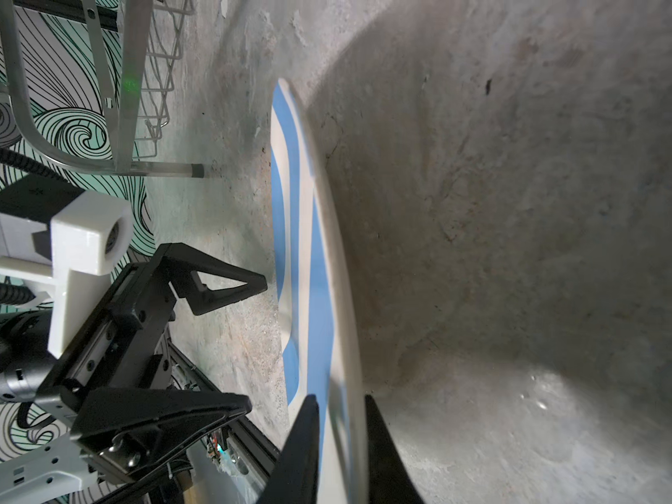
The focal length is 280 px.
What distance is there between the point at (205, 190) and the point at (73, 371) in mm? Leave out the unit.
=> 231
How far is the point at (653, 207) located from the point at (355, 123) in mm? Leave out the unit.
=> 118
What's the camera depth reading for the point at (526, 289) in mm? Leave out the unit.
=> 102
What's the distance to the point at (15, 210) from the camera position in mm? Leave out the unit.
=> 122
